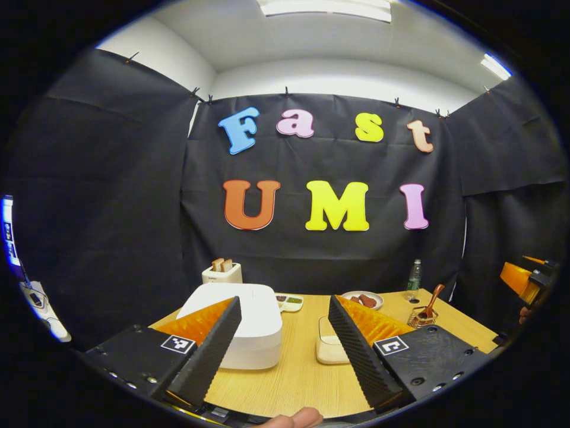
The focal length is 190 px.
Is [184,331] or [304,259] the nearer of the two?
[184,331]

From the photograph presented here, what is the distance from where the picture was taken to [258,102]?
1053mm

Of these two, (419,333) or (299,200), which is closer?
(419,333)

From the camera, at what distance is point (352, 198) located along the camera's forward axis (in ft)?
3.238

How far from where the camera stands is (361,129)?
3.244 feet

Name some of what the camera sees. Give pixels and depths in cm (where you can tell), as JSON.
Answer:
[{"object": "toaster", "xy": [221, 273], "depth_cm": 69.6}, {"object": "small divided dish", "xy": [289, 302], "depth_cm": 72.8}, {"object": "white rice cooker", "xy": [252, 324]}, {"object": "wooden table", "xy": [300, 374]}]

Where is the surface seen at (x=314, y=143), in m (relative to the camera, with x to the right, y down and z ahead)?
(0.166, -0.463, 1.018)

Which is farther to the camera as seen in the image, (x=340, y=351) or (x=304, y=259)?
(x=304, y=259)

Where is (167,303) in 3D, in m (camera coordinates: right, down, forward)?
(-0.670, 0.564, 0.802)

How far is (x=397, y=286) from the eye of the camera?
0.896 meters

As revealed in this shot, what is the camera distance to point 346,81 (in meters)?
1.050

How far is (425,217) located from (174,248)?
1458 mm

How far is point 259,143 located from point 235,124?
0.244 metres

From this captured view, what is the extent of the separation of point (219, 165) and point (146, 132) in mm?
511

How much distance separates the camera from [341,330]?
10.5 cm

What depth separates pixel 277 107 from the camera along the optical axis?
1.043 meters

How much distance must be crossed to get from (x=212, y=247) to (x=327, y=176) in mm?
782

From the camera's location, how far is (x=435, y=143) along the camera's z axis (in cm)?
90.0
